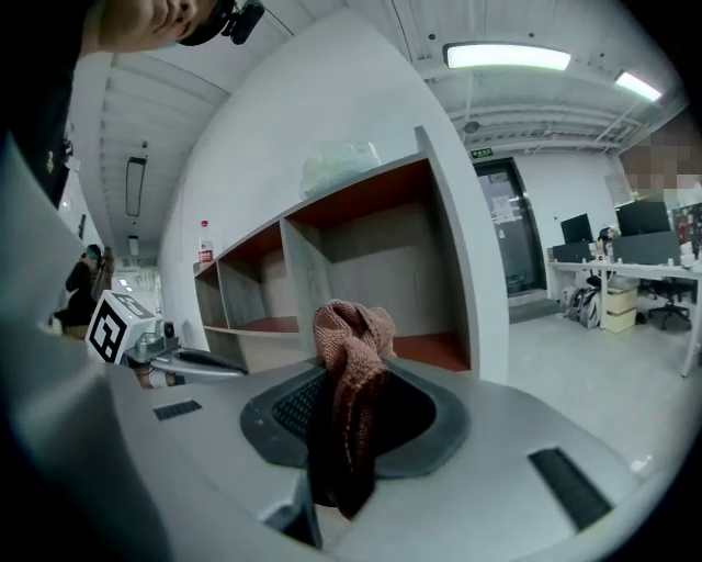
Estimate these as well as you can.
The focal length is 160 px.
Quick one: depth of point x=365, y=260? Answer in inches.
Close to 14.1 in.
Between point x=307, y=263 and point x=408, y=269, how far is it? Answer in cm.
Somewhere around 19.9 cm.
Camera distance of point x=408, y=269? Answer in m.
Depth: 0.320 m.
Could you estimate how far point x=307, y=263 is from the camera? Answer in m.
0.315 m.
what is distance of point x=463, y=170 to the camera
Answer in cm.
25.4 cm from the camera.
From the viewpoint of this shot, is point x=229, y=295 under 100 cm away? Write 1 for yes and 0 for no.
1
